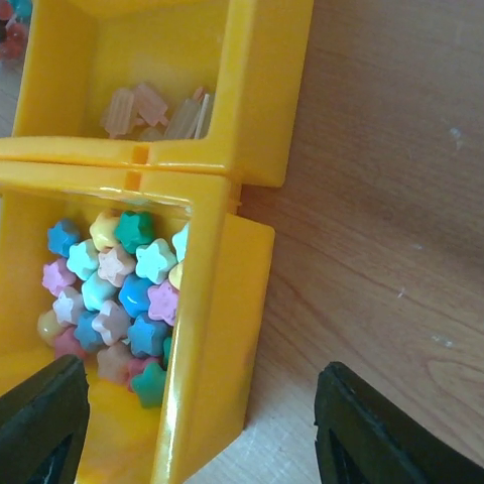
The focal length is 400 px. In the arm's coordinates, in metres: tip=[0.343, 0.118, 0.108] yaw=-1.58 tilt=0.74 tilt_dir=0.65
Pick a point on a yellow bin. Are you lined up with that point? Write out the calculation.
Yellow bin: pixel (57, 170)
Going straight down, the gripper lands at: (311, 337)
Gap right in the picture ≈ -0.077 m
Gap up in the picture ≈ 0.067 m
Picture right, in the arm's axes = (cos(yaw), sin(yaw)) = (cos(-1.58), sin(-1.58)) = (-0.009, -1.000)
Picture up, in the arm's axes = (-sin(yaw), cos(yaw)) = (1.000, -0.009)
Move = gap right × picture right + gap up × picture up = -0.077 × (-0.009, -1.000) + 0.067 × (1.000, -0.009) = (0.068, 0.076) m
New position = tip + move = (0.343, 0.118) + (0.068, 0.076) = (0.411, 0.194) m
Distance to move = √(0.068² + 0.076²) = 0.102 m
Lined up (within 0.02 m)? 0.102 ≥ 0.02, so no
